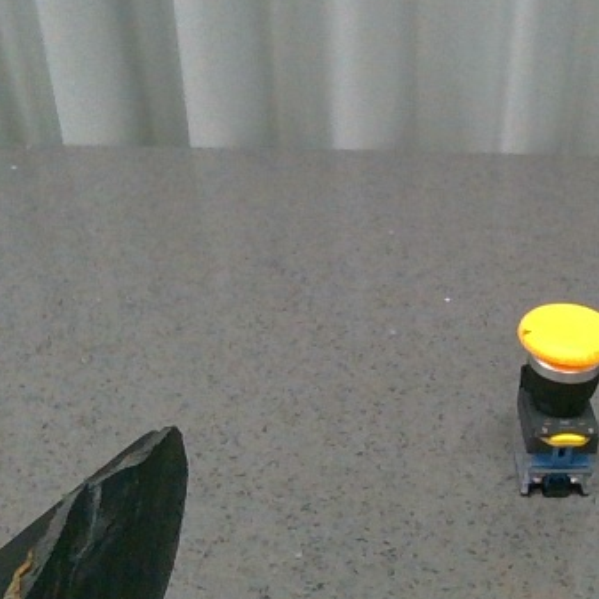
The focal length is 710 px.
need to line the fingers up with the yellow cap near (x=569, y=336), which way, left or right? Right
What is the depth gap between the gripper fingertips and the yellow cap near (x=569, y=336), along the approach direction only? No need to be exact. Roughly 15 cm
